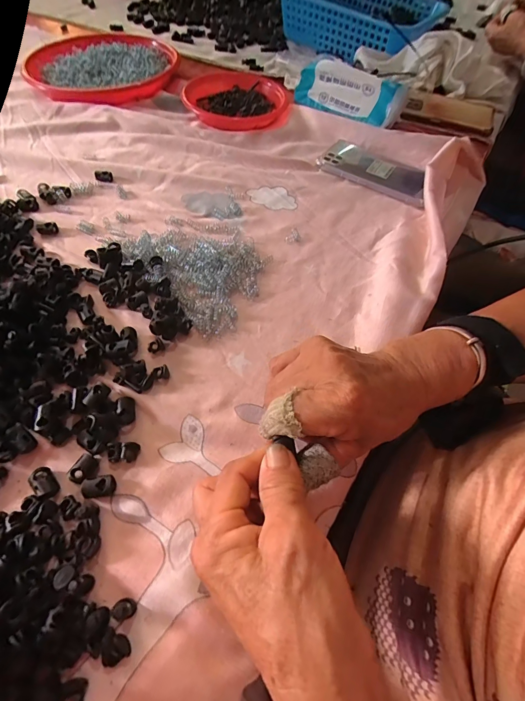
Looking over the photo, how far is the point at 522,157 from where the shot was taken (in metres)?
0.694

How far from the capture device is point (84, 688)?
183 millimetres

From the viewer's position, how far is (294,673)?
127 mm

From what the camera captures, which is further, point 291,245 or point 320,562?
point 291,245

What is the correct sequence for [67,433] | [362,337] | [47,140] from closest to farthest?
[67,433], [362,337], [47,140]

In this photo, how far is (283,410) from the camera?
19.8 cm

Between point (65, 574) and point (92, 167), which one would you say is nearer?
point (65, 574)

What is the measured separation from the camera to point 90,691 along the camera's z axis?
7.20 inches

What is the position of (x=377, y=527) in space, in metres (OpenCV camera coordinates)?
(0.090, 0.137, 0.265)

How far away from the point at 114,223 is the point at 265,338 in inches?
9.18

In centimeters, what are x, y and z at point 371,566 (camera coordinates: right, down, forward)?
(8.0, 15.8, 25.0)

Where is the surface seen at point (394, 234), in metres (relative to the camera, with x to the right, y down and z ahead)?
(0.150, -0.131, 0.389)

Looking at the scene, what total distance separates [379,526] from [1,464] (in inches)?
11.11

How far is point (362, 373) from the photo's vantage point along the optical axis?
20.8cm

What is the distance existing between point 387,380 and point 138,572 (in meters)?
0.197

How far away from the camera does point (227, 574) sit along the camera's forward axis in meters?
0.152

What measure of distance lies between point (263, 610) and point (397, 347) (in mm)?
184

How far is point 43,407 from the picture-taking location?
252 millimetres

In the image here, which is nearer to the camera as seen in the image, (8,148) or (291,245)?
(291,245)

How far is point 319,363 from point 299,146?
43.0 centimetres

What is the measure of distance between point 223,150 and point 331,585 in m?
0.516

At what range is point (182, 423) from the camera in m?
0.265

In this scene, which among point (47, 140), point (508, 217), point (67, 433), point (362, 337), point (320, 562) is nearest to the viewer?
point (320, 562)
